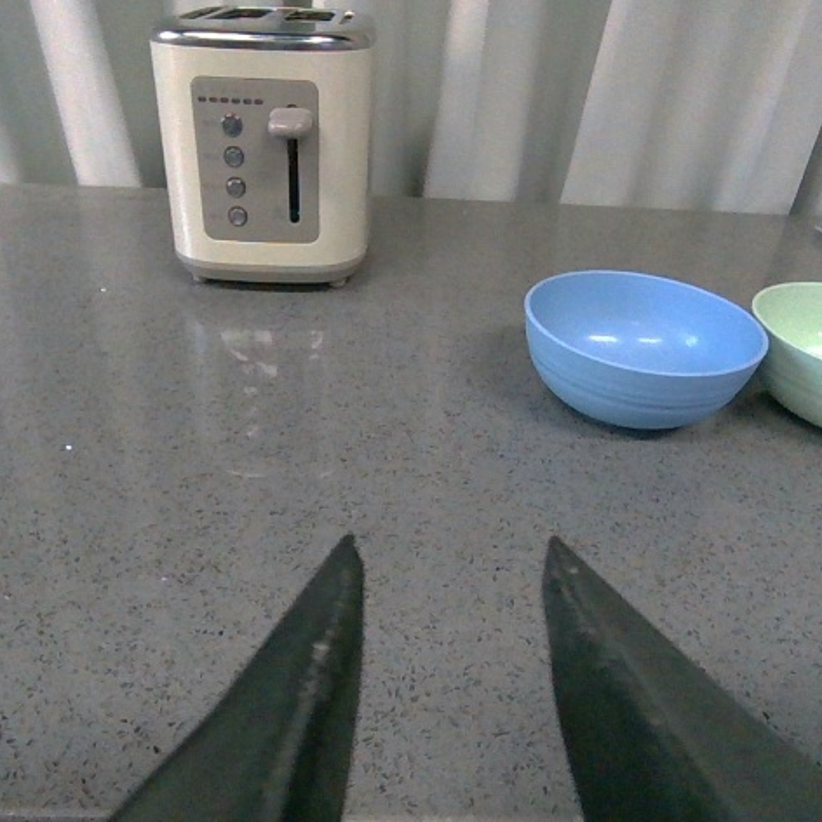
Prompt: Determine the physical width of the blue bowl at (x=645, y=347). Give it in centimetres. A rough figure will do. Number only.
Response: 12

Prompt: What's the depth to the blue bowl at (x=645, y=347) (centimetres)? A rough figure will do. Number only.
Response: 45

